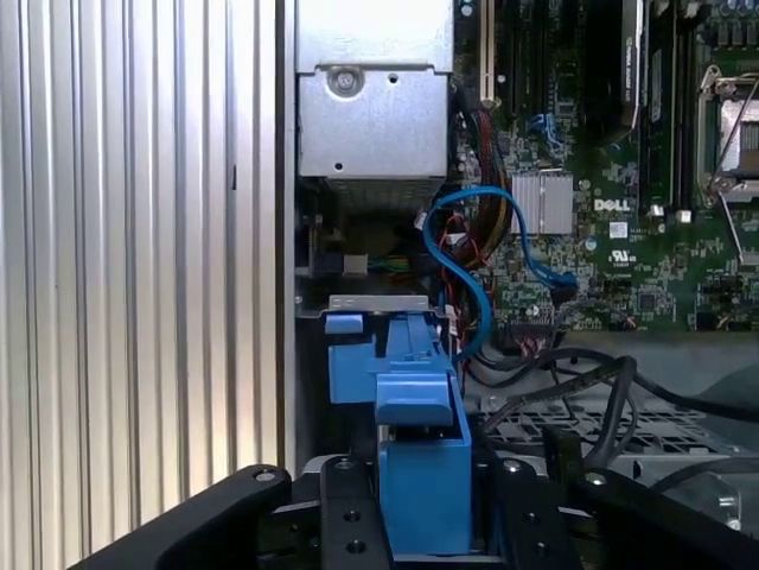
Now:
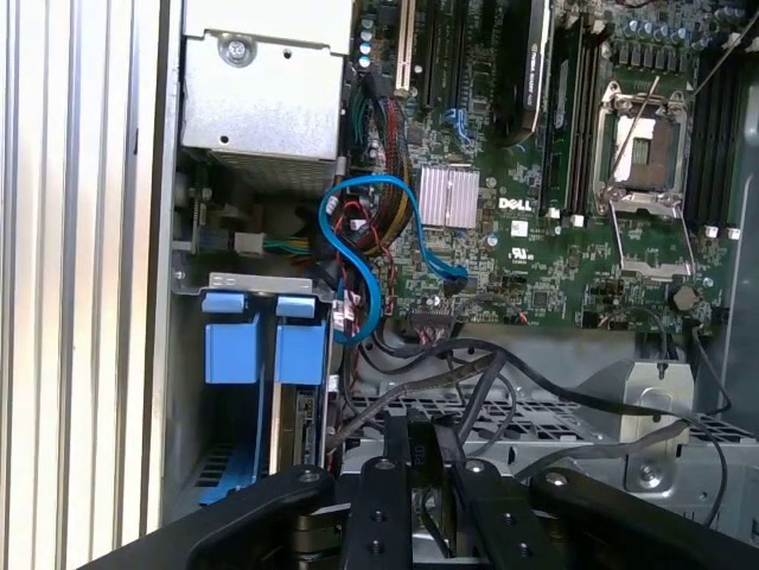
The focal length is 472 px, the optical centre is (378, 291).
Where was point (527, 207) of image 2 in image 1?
[625, 207]
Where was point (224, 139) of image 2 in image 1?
[339, 166]
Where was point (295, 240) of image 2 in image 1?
[396, 258]
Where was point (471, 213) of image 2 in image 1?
[566, 218]
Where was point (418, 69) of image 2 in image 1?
[501, 79]
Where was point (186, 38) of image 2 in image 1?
[299, 75]
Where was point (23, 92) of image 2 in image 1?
[137, 143]
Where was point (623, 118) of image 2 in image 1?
[726, 102]
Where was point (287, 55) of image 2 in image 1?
[393, 79]
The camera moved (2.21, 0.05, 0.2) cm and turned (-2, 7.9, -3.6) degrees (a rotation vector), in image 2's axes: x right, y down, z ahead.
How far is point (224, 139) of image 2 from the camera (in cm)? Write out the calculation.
Match in image 1: (339, 166)
Lens distortion: small
Corrected for the turn = (339, 166) rotated by (2, -7.9, 3.6) degrees = (280, 141)
Shift in x = 280 - 224 = 56 px
Pixels from centre = 280 - 378 = -98 px
Depth = (focal length * move right - pixels from centre * move ahead) / shift = (472 * 2.21 - (-98) * 0.2) / 56 = (1043.12 - (-19.6)) / 56 = 1062.72 / 56 = 19.0 cm
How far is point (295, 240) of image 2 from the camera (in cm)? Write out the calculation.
Match in image 1: (396, 258)
Lens distortion: small
Corrected for the turn = (396, 258) rotated by (2, -7.9, 3.6) degrees = (333, 240)
Shift in x = 333 - 295 = 38 px
Pixels from centre = 333 - 378 = -45 px
Depth = (focal length * move right - pixels from centre * move ahead) / shift = (472 * 2.21 - (-45) * 0.2) / 38 = (1043.12 - (-9)) / 38 = 1052.12 / 38 = 27.7 cm
